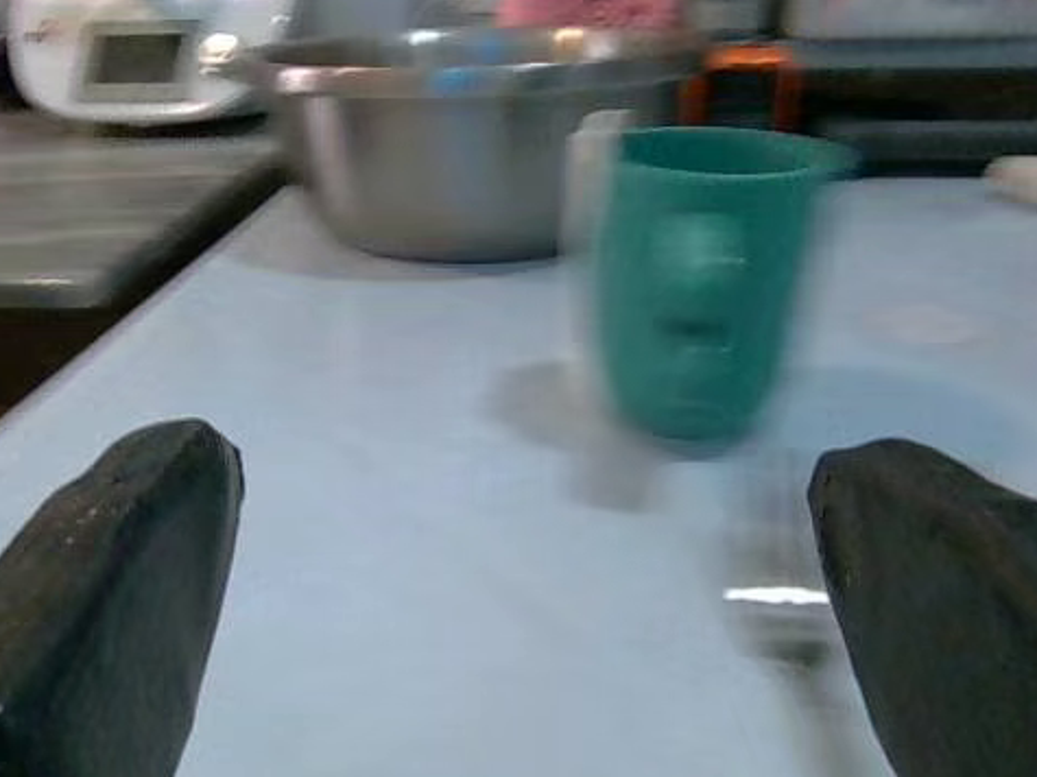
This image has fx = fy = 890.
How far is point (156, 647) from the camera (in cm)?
7.5
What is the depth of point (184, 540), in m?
0.082
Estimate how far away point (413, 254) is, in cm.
47.3
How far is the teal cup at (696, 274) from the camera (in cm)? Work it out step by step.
Physical size ~ 6.1 cm
Edges: (593, 238), (795, 309)
Size in the image = sqrt((795 - 593)**2 + (309 - 238)**2) = 214 px
Depth = focal length * physical size / size in the image = 890 * 6.1 / 214 = 25.4 cm
